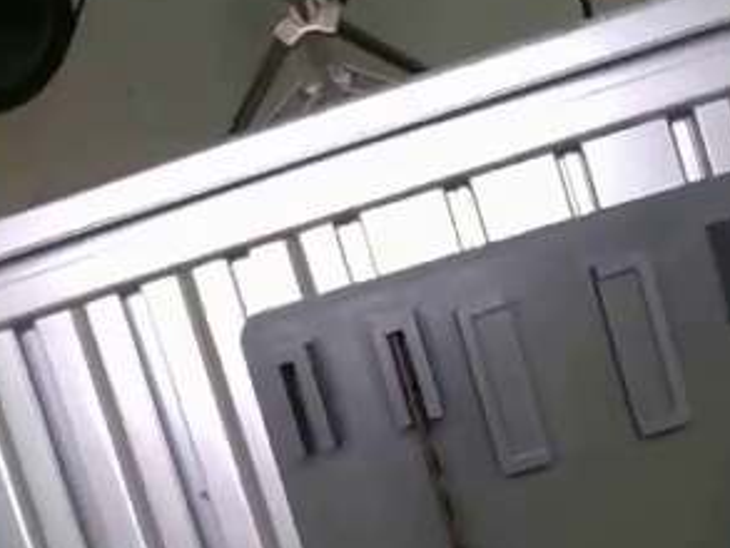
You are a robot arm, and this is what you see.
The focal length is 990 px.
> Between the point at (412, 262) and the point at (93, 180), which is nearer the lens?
point at (412, 262)
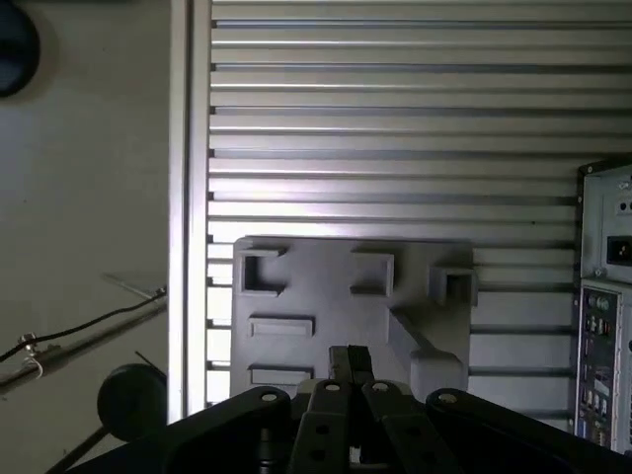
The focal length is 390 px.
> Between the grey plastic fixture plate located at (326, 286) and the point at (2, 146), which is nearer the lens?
grey plastic fixture plate located at (326, 286)
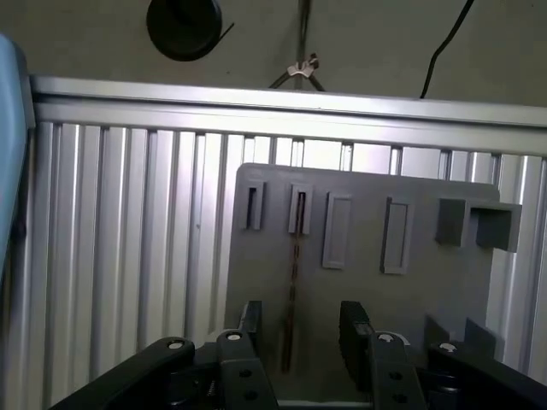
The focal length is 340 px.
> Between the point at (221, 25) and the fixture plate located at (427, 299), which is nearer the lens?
fixture plate located at (427, 299)
